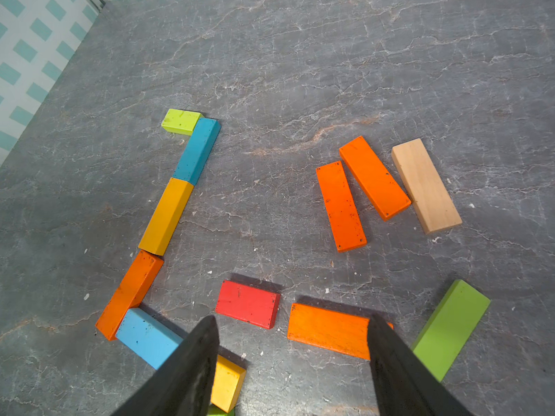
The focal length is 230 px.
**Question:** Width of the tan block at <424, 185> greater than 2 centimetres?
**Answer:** Yes

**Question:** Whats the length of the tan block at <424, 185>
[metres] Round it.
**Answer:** 0.09 metres

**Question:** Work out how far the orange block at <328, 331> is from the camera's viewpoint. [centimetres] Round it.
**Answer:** 21 centimetres

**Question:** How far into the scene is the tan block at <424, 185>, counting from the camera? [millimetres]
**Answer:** 230 millimetres

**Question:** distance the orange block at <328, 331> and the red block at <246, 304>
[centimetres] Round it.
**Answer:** 8 centimetres

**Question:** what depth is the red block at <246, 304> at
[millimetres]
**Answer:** 231 millimetres

